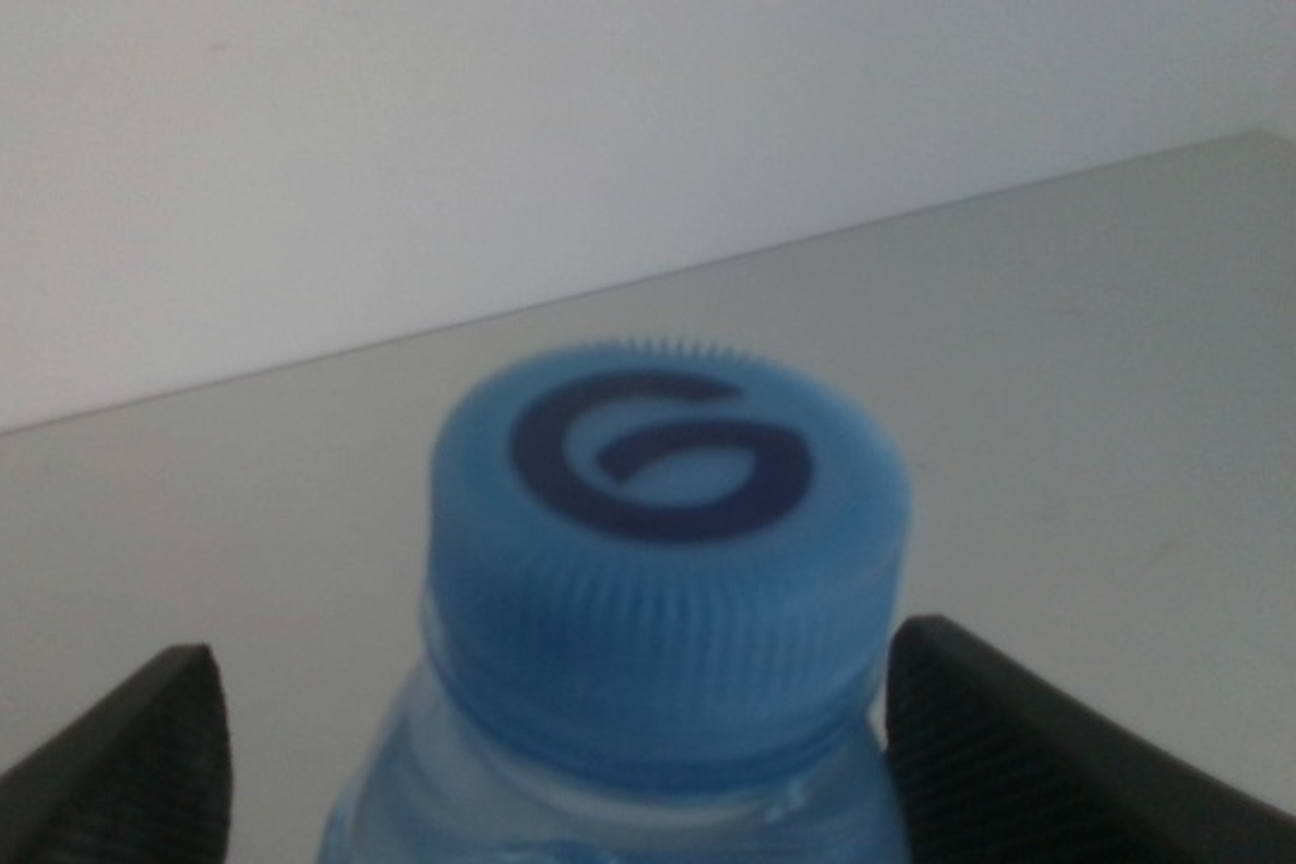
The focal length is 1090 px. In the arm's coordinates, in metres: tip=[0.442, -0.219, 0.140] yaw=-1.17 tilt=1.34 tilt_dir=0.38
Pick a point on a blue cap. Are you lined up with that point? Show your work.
Blue cap: pixel (668, 541)
Where the gripper would land, going straight down: below the picture
Offset right in the picture ≈ 0.046 m
Offset up in the picture ≈ 0.163 m
Picture right, in the arm's axes = (cos(yaw), sin(yaw)) = (cos(-1.17), sin(-1.17)) = (0.390, -0.921)
Picture up, in the arm's axes = (-sin(yaw), cos(yaw)) = (0.921, 0.390)
Move = offset right · picture right + offset up · picture up = 0.046 · (0.390, -0.921) + 0.163 · (0.921, 0.390) = (0.168, 0.021) m
Target = tip + move = (0.442, -0.219) + (0.168, 0.021) = (0.610, -0.198) m
Distance to move = √(0.168² + 0.021²) = 0.169 m
Lined up (within 0.02 m)? 0.169 ≥ 0.02, so no
